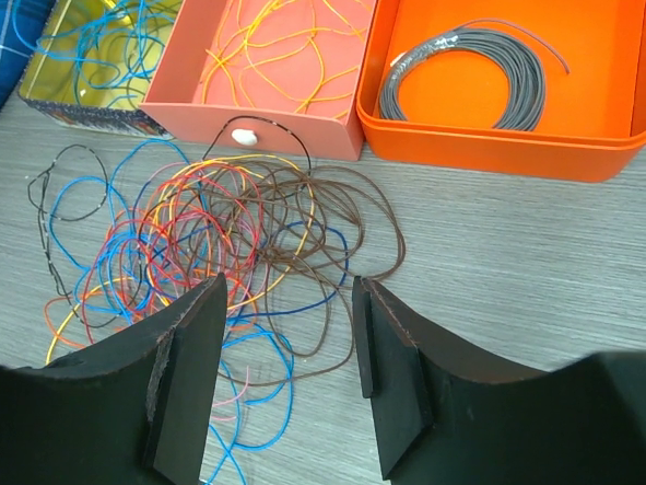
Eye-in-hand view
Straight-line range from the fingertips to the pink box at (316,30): 33.1 centimetres.
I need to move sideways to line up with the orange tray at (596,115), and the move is 21.6 centimetres right.
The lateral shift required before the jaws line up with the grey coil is 17.3 centimetres right.
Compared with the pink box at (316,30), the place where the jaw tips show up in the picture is lower.
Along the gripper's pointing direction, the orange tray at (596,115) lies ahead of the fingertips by 18.2 centimetres.
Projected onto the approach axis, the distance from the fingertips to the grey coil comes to 22.4 centimetres.
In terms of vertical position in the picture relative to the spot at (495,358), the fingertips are further up.
